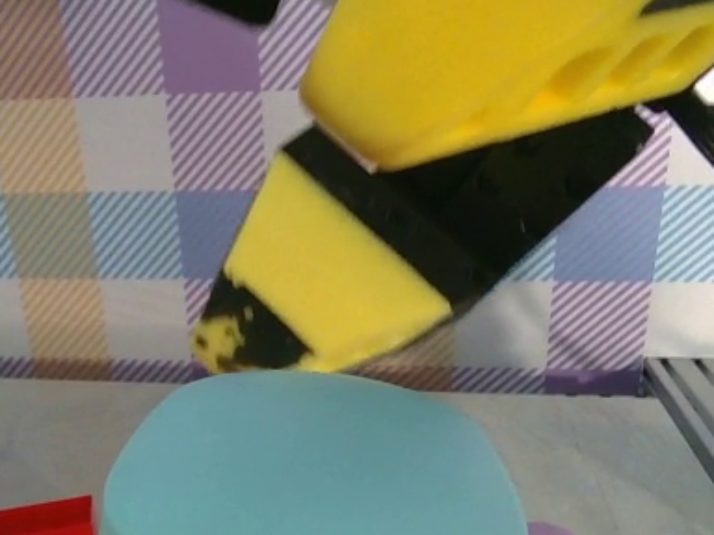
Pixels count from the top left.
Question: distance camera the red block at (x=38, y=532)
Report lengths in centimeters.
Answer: The red block at (x=38, y=532) has a depth from the camera of 41.7 cm.

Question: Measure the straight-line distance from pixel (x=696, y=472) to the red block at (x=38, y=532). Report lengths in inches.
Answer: Measured in 3D, the distance from pixel (x=696, y=472) to the red block at (x=38, y=532) is 17.5 in.

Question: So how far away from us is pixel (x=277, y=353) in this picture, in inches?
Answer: Looking through the camera, pixel (x=277, y=353) is about 5.9 in away.

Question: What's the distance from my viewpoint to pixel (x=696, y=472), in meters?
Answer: The camera sees pixel (x=696, y=472) at a depth of 0.522 m.

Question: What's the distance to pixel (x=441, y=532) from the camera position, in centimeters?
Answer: Pixel (x=441, y=532) is at a depth of 5.9 cm.

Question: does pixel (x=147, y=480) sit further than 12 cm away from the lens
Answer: nope

